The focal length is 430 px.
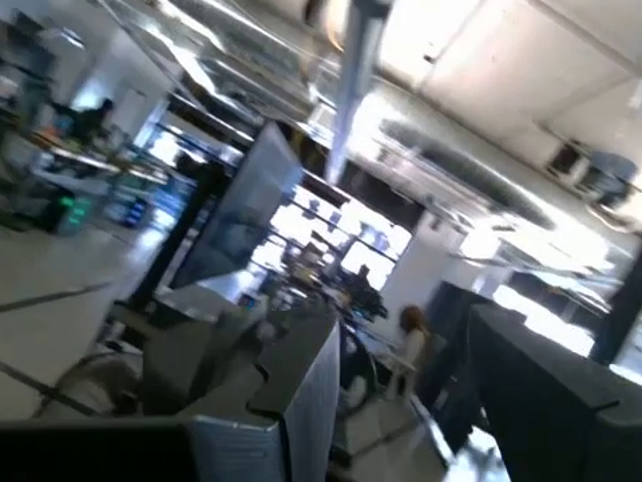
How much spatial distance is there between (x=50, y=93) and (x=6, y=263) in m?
1.755

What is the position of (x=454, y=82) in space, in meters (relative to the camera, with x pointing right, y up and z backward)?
(1.163, 1.382, -3.688)

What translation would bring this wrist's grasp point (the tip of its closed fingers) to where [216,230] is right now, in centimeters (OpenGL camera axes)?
(-25.6, 4.3, -90.6)

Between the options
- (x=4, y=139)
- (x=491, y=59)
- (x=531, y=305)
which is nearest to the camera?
(x=491, y=59)

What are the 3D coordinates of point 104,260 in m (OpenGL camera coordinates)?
(-2.165, -0.197, -4.565)

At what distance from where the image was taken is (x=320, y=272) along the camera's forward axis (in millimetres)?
4956

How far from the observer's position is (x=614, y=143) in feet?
10.769

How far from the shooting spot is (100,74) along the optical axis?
182.33 inches

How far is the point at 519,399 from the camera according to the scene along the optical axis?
75 mm

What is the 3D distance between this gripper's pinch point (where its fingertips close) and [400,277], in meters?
5.140

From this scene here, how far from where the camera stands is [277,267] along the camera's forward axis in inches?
196.44

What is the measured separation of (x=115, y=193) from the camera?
17.149ft

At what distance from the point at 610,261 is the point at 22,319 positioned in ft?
16.390

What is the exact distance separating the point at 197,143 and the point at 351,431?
15.518 ft

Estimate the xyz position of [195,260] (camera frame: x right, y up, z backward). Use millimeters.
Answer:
(-276, -44, -995)

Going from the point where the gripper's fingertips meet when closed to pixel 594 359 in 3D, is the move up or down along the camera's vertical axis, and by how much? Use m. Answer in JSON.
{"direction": "down", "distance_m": 0.145}

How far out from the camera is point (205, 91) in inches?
213.86

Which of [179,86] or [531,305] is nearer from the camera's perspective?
[531,305]

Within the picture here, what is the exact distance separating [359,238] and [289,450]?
5180 millimetres

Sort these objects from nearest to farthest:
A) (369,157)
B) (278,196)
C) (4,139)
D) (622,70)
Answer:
(278,196) → (622,70) → (4,139) → (369,157)

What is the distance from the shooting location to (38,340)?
2.599 metres

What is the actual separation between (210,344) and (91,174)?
5196mm

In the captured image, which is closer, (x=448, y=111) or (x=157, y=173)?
(x=448, y=111)

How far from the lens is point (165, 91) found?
212.23 inches

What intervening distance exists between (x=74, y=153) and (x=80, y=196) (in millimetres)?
431

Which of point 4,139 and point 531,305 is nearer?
point 4,139

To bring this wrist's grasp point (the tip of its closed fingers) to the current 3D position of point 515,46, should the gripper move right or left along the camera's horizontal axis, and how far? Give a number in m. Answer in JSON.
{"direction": "right", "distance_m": 1.347}
